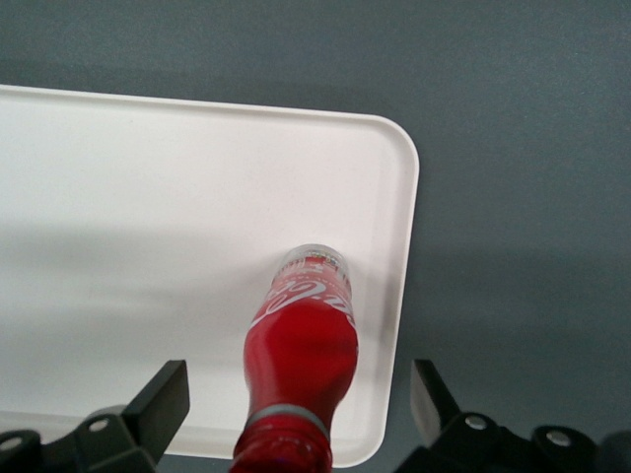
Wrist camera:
Locate the tray and estimate the distance from the camera (centimeters). (118, 197), 27 cm
